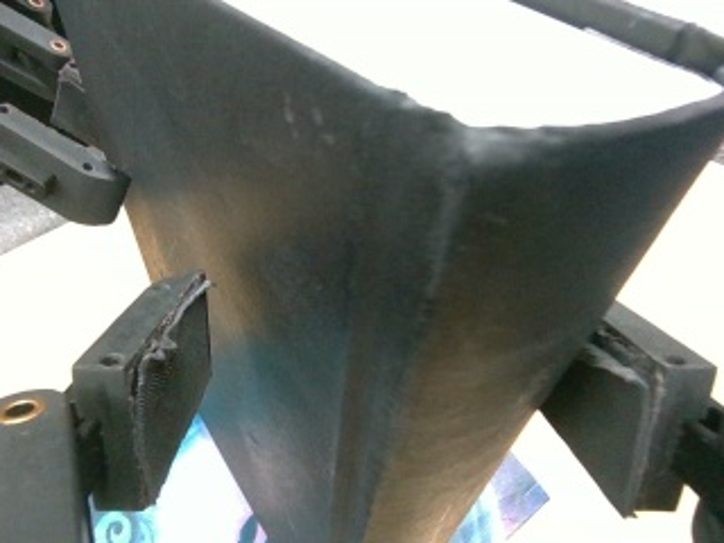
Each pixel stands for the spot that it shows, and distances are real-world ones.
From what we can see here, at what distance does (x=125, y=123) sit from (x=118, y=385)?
0.09 m

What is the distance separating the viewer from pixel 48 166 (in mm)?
133

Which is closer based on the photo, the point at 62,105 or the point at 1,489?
the point at 1,489

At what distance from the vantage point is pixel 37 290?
0.35 meters

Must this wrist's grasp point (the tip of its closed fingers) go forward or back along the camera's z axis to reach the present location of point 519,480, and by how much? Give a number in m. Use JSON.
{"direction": "forward", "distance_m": 0.112}

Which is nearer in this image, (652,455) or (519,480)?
(652,455)

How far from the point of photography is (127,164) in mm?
146

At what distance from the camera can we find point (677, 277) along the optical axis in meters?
0.33

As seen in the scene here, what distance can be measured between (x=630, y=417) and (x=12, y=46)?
20.4 centimetres

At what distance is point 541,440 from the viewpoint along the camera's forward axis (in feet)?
0.87

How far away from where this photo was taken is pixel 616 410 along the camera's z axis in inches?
2.84

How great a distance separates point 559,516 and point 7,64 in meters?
0.30

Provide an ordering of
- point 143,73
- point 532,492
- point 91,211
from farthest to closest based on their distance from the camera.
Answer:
1. point 532,492
2. point 91,211
3. point 143,73

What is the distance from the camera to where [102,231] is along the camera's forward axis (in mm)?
388

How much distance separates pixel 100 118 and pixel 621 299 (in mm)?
304

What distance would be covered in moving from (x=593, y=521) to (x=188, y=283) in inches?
9.40

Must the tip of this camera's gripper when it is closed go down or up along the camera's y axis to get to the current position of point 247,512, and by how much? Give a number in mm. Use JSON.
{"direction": "down", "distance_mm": 105}

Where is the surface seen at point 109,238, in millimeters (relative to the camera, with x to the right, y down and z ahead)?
(-204, -27, 382)

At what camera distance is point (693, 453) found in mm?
66

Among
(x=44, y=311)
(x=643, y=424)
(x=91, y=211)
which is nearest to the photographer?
(x=643, y=424)

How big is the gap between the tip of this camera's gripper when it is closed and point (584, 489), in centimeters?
20.2

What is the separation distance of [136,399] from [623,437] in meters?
0.07

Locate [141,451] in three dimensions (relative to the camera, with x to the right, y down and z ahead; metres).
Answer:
(-0.030, 0.025, 0.065)

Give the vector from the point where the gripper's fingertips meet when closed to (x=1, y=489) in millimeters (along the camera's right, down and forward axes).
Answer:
(-36, 15, -66)

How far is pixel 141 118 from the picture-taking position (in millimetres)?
115

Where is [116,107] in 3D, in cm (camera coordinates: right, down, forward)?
(-6.8, -4.6, 13.2)

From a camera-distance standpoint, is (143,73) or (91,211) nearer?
(143,73)
